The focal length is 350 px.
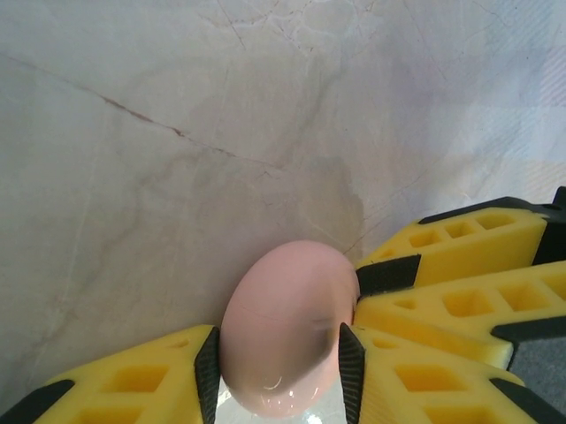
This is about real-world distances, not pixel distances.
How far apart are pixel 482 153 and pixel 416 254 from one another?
0.139 meters

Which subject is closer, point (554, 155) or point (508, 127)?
point (508, 127)

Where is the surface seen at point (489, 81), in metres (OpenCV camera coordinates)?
(0.120, -0.075, 0.195)

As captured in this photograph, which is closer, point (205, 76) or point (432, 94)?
point (205, 76)

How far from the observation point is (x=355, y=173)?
0.408 ft

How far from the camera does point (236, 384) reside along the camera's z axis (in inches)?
3.26

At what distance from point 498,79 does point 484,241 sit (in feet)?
0.482

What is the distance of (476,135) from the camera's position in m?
0.198

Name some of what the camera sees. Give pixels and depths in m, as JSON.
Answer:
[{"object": "charging case", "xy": [283, 309], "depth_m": 0.083}]

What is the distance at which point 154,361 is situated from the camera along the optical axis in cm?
6.8

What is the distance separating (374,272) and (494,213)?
0.155 feet

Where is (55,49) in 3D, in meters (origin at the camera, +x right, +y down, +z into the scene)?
(-0.038, -0.028, 0.058)

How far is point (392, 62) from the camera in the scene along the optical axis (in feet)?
0.412

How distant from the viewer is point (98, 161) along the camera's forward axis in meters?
0.066

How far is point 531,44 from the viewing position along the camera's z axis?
0.766ft

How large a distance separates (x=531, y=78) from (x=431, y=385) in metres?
0.274

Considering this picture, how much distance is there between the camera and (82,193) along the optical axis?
0.066 metres

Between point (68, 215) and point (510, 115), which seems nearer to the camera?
point (68, 215)
